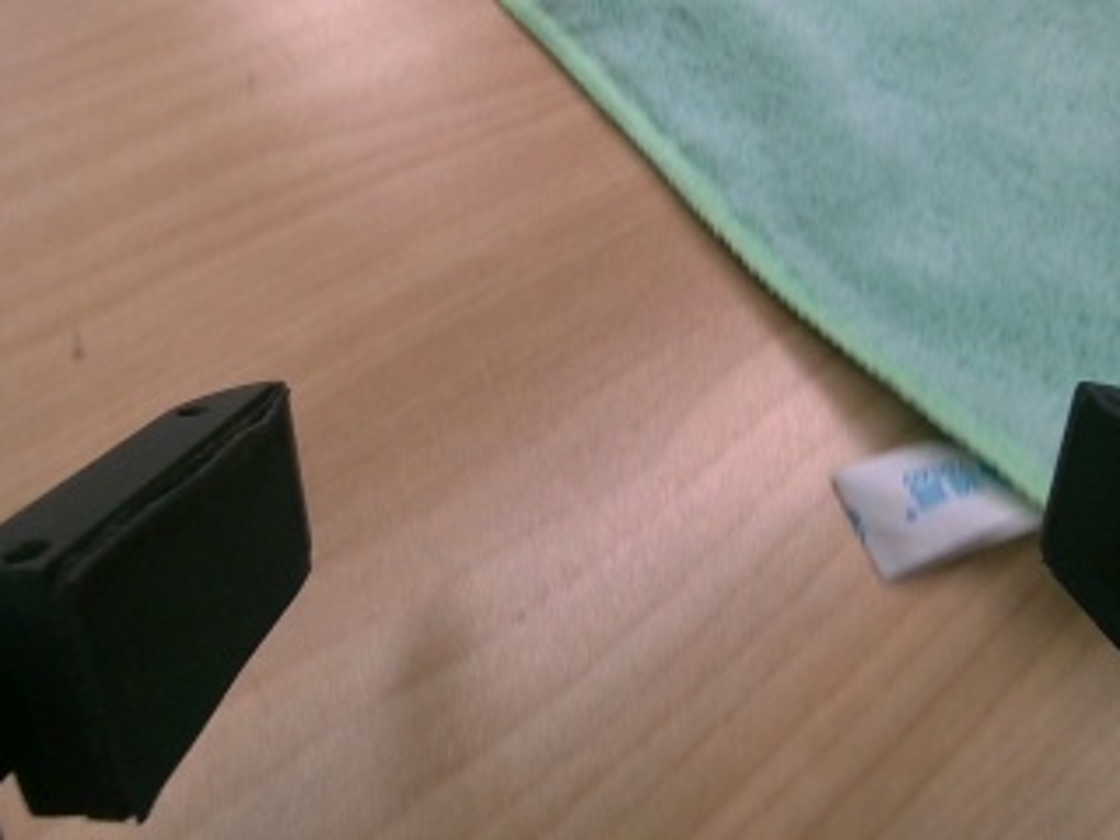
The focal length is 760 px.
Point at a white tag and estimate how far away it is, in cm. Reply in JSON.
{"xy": [929, 509], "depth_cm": 13.3}
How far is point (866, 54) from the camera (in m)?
0.187
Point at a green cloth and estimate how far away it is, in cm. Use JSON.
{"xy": [1006, 194], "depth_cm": 16.6}
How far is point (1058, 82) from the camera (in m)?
0.182
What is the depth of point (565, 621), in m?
0.125
